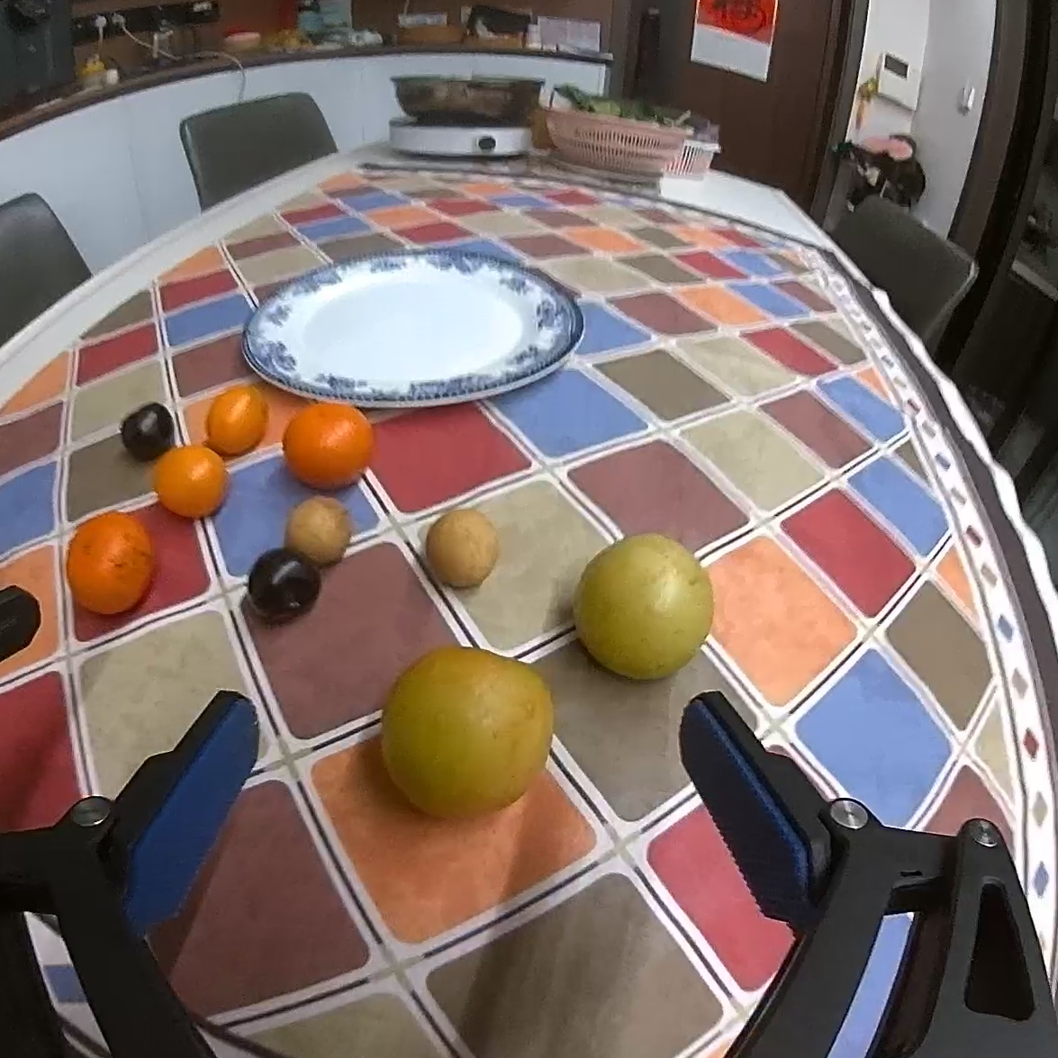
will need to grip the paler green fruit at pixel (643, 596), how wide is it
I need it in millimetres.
45
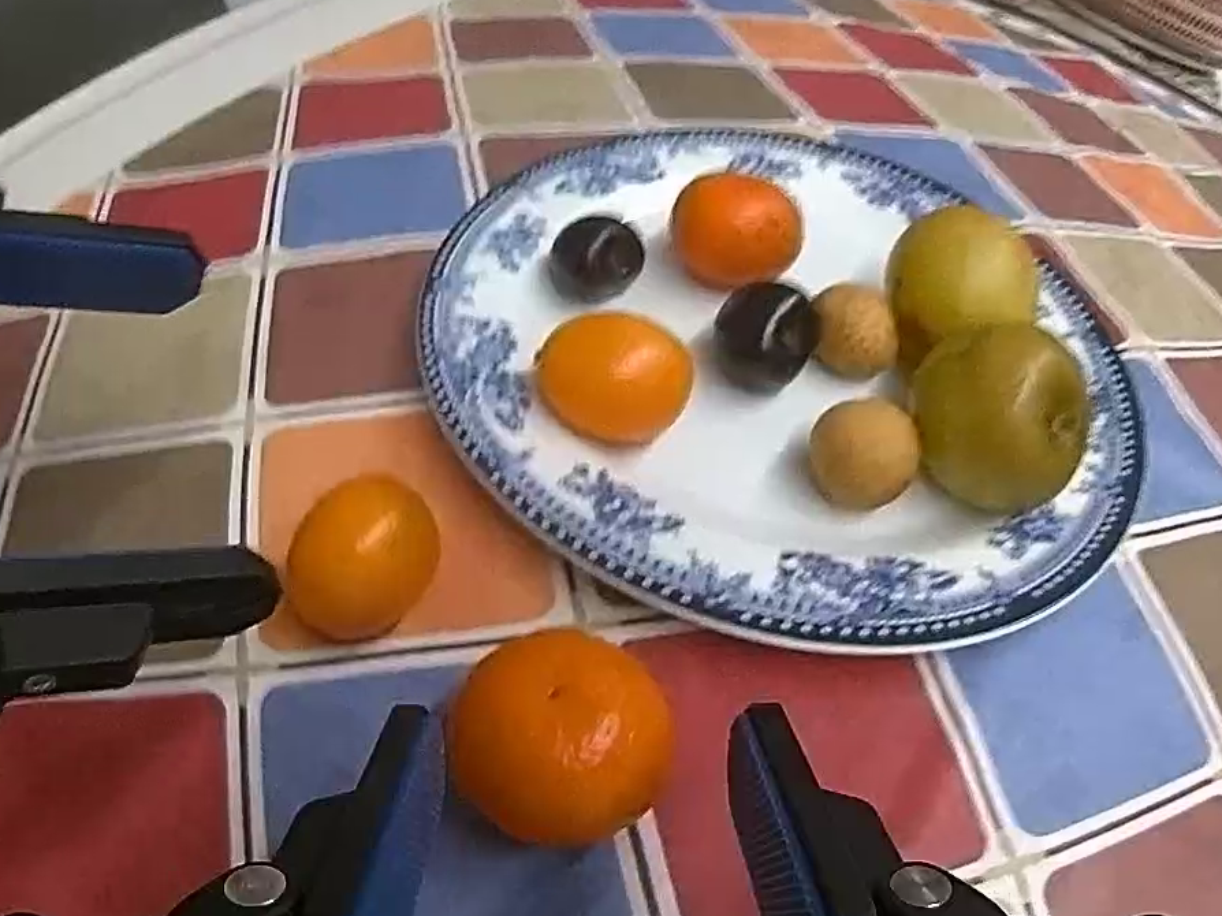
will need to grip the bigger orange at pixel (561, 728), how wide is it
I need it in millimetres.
38
